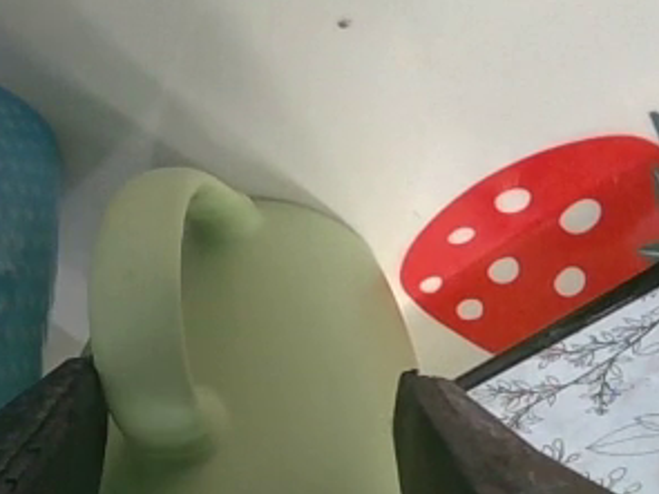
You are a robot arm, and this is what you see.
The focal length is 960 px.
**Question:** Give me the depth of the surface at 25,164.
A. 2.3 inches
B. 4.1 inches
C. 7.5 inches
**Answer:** C.

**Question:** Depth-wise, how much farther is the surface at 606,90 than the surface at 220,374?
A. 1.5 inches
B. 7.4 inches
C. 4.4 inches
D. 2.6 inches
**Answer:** A.

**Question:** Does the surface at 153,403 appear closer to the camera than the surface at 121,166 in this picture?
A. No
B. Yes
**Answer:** B.

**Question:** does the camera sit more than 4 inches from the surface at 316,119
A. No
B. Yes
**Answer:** B.

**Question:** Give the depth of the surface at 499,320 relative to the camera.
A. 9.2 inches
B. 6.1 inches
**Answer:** A.

